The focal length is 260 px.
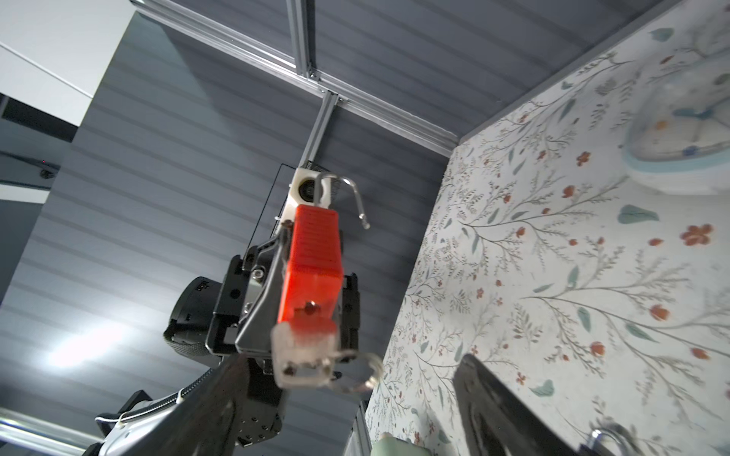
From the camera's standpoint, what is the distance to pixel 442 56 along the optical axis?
499mm

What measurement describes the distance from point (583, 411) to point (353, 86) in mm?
726

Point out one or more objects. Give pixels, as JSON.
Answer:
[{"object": "key ring", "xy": [361, 372]}]

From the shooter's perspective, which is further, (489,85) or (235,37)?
(235,37)

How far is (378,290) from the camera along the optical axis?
0.730 m

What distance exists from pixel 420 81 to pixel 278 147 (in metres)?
0.397

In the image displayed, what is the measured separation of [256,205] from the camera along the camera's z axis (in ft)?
2.283

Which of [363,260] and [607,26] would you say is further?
[363,260]

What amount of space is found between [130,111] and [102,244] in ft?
1.083

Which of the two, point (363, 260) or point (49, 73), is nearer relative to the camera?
point (363, 260)

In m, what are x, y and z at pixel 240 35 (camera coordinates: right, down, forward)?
(-0.296, -0.463, 0.676)

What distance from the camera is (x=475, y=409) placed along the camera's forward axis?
0.084 meters

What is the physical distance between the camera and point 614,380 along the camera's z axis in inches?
8.18

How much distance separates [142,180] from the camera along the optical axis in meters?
0.662

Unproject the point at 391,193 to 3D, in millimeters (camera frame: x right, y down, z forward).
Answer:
(115, -78, 745)

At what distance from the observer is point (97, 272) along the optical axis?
0.644m

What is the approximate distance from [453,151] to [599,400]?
25.15 inches

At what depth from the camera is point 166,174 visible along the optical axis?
0.670 metres
